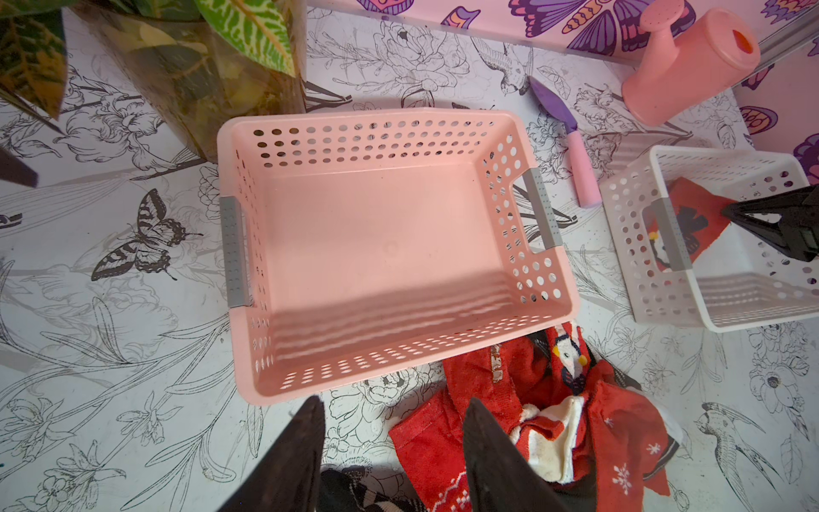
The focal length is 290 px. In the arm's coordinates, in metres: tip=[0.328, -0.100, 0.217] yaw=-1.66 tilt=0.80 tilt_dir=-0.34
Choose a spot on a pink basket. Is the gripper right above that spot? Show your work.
Pink basket: pixel (385, 271)
Where the gripper would land: (354, 377)
Offset right in the image: about 0.038 m
Offset up in the image: about 0.094 m
Image right, in the arm's axes = (cos(yaw), sin(yaw)) = (cos(-1.66), sin(-1.66)) = (-0.089, -0.996)
Image up, in the arm's axes = (-sin(yaw), cos(yaw)) = (0.996, -0.089)
Move = offset right * image right + offset up * image up = 0.038 * (-0.089, -0.996) + 0.094 * (0.996, -0.089) = (0.090, -0.046) m
Target = tip + move = (0.328, -0.100) + (0.090, -0.046) = (0.418, -0.146) m
Length of the move = sqrt(0.090^2 + (-0.046)^2) = 0.101 m
Lined up (within 0.02 m)? 0.101 >= 0.02, so no
